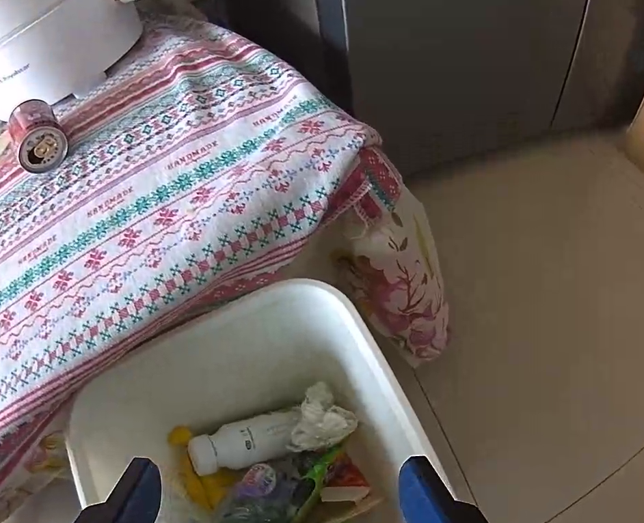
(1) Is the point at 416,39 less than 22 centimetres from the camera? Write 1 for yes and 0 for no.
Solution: 0
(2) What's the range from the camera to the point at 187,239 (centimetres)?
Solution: 24.2 centimetres
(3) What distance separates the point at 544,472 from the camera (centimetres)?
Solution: 42.1 centimetres
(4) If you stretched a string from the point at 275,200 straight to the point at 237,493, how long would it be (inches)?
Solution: 10.1 inches
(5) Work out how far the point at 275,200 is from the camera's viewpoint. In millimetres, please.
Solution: 251 millimetres
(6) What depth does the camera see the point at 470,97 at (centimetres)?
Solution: 53.9 centimetres
